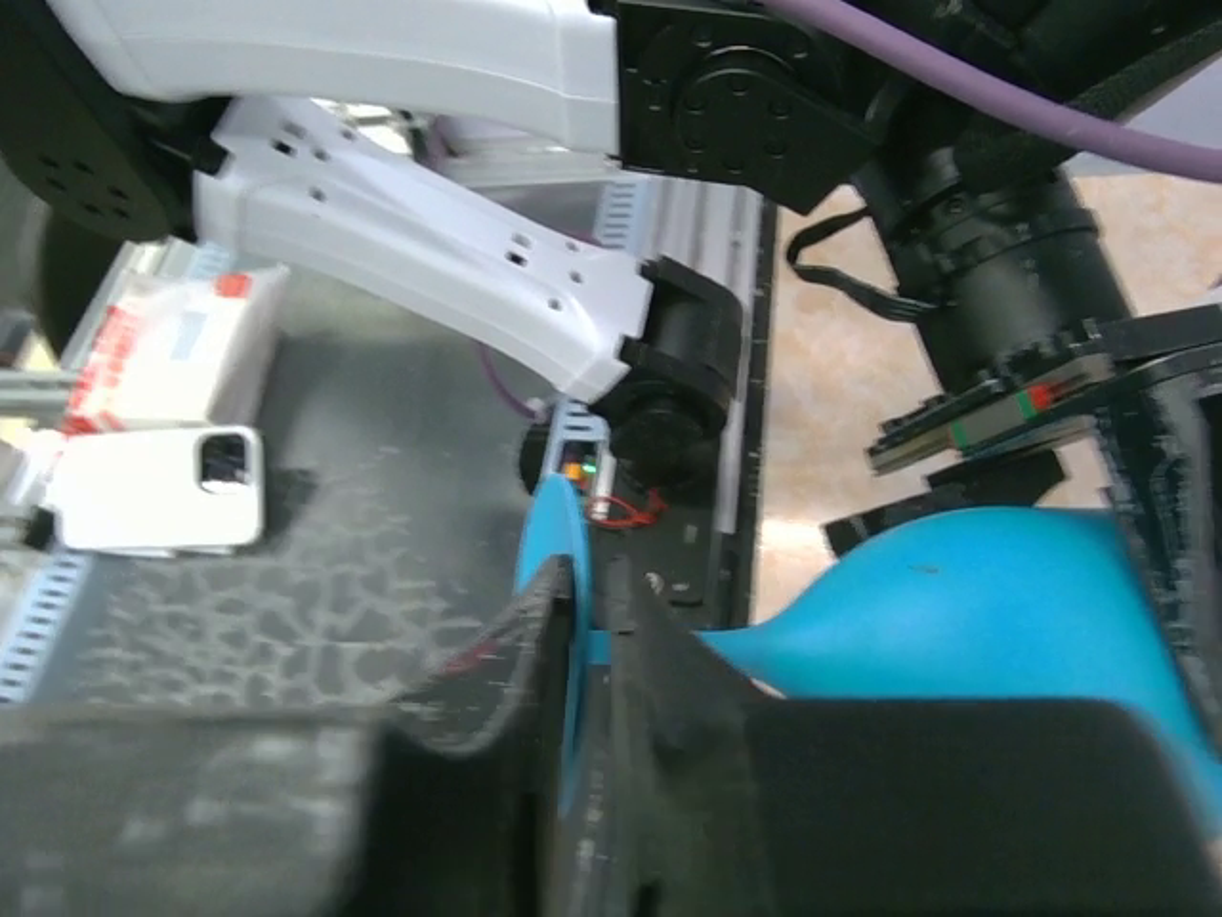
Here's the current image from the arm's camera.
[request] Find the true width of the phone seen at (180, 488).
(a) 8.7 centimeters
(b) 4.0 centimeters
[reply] (a) 8.7 centimeters
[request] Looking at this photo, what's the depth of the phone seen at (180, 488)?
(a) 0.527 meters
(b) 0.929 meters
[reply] (a) 0.527 meters
